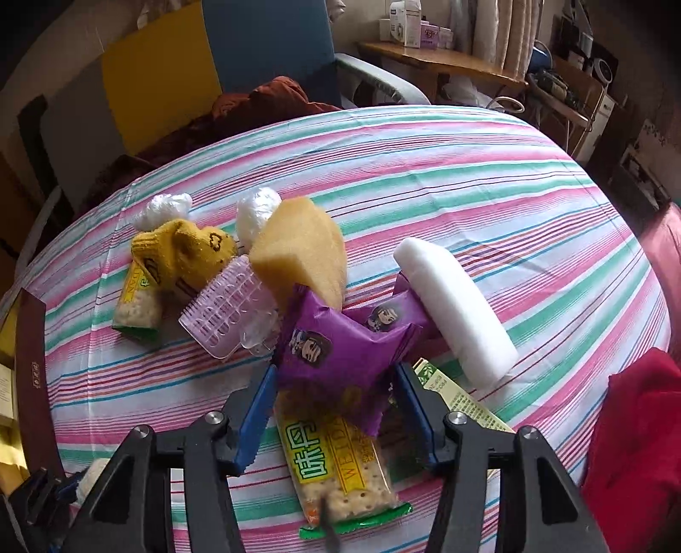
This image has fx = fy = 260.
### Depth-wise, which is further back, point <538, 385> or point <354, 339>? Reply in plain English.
I think point <538, 385>.

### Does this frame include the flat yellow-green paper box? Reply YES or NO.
YES

